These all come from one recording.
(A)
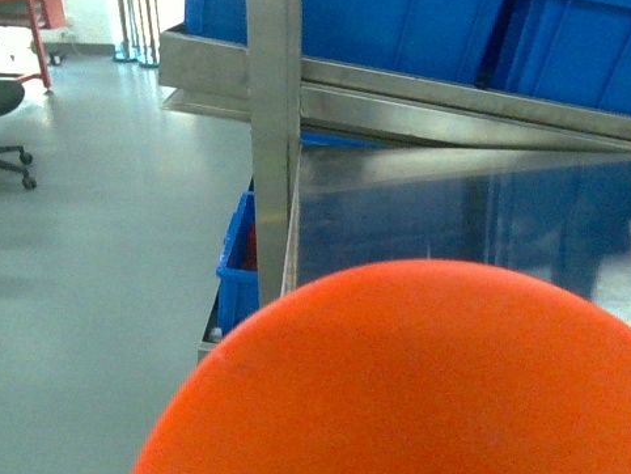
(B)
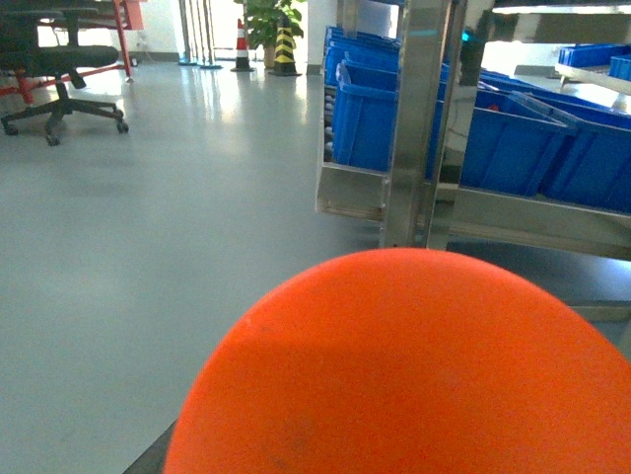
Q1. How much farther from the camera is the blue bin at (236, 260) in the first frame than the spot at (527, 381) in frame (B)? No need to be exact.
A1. 98 centimeters.

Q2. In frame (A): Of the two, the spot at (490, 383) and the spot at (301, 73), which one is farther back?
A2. The spot at (301, 73).

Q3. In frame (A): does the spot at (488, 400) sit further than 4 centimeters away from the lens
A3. Yes.

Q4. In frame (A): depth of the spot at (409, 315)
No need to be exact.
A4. 7 centimeters.

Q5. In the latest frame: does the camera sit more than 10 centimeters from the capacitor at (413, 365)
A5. No.

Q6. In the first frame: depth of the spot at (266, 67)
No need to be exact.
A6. 67 centimeters.

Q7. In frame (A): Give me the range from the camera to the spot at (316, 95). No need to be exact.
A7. 71 centimeters.

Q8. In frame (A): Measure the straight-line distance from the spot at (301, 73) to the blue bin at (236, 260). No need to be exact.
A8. 43 centimeters.

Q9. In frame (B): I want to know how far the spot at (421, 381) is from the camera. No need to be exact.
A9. 7 centimeters.

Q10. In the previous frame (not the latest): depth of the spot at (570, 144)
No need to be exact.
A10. 75 centimeters.

